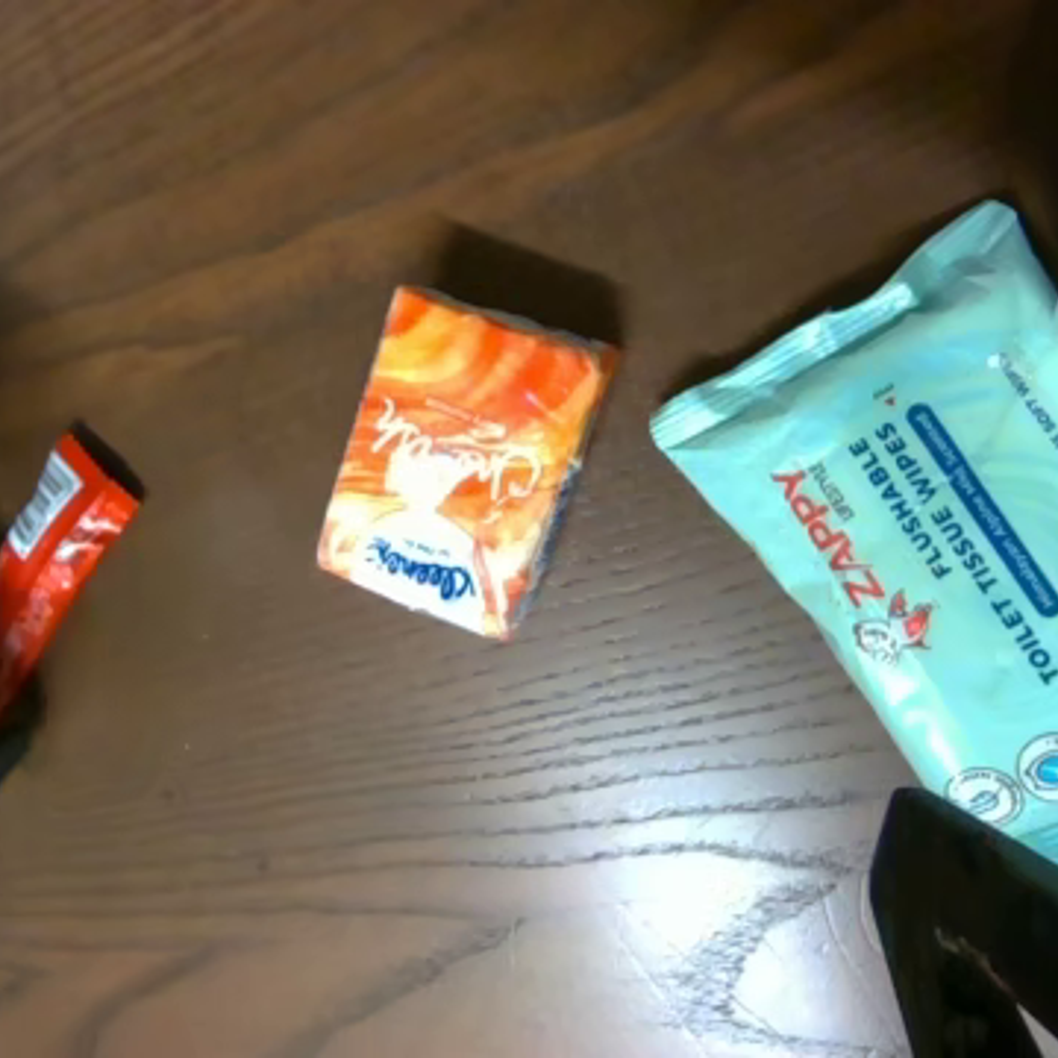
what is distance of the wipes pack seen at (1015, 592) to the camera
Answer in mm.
190
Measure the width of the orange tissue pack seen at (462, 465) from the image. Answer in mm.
53
